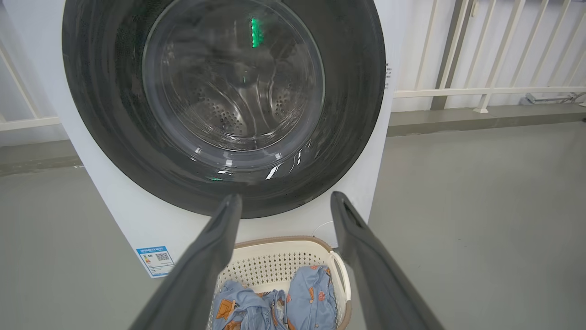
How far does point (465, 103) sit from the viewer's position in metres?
1.487

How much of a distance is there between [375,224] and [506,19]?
4.843 feet

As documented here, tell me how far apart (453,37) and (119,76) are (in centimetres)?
161.3

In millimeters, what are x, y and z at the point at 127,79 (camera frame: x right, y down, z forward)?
(-243, -121, 325)

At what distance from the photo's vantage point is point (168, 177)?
0.393 meters

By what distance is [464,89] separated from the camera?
4.537 feet

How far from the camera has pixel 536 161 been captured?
3.242 ft

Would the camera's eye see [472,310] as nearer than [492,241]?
Yes

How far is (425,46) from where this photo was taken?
1222 mm

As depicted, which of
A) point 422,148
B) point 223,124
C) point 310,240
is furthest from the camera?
point 422,148

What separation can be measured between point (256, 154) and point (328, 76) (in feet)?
0.668

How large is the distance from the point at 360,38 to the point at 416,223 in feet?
2.027

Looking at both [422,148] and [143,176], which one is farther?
[422,148]

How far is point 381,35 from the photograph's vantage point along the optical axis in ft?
1.049

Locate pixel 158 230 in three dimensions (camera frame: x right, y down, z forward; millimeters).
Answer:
(-280, 145, 469)

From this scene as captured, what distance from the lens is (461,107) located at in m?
1.512

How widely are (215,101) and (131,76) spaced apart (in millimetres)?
131

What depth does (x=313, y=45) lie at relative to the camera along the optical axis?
345mm

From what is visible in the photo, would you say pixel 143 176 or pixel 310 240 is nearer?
pixel 143 176

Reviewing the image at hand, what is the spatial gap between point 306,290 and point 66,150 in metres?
1.388

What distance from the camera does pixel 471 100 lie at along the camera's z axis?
1.463m

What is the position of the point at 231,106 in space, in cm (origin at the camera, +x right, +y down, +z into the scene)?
(-11.2, -10.2, 41.8)

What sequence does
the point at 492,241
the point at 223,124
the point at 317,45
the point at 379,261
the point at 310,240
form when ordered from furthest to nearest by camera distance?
1. the point at 492,241
2. the point at 310,240
3. the point at 223,124
4. the point at 317,45
5. the point at 379,261
